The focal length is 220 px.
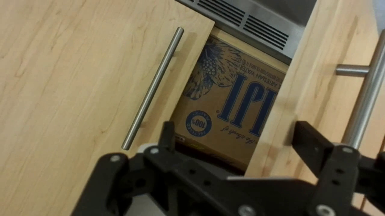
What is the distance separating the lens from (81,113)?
1.068ft

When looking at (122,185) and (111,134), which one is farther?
(111,134)

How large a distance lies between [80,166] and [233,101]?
26.4 cm

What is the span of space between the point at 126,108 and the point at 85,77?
7.7 centimetres

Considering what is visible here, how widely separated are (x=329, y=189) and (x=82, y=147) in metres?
0.321

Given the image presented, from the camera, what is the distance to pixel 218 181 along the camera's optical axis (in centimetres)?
8.7

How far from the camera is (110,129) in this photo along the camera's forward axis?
0.328 metres

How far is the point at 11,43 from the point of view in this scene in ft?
1.060

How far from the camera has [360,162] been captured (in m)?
0.113

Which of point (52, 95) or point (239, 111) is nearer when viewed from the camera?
point (52, 95)

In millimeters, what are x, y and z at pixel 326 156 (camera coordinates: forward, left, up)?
(124, -74, -27)

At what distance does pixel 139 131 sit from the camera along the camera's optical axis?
0.335 meters

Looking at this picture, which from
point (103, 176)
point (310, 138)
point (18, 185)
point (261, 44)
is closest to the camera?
point (103, 176)

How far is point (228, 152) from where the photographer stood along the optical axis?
387 mm

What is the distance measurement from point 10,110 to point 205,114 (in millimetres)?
288

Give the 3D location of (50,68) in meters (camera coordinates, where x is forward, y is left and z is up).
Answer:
(0.327, 0.213, 0.059)

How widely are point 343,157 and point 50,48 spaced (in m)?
0.382

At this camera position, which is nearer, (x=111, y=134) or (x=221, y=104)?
(x=111, y=134)

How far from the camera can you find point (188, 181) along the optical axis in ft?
0.280

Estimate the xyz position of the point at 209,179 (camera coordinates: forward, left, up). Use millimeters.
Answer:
(87, -6, -28)

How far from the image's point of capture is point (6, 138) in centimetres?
30.7

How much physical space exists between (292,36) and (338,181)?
366 mm

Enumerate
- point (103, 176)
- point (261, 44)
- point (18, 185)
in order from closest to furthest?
point (103, 176)
point (18, 185)
point (261, 44)
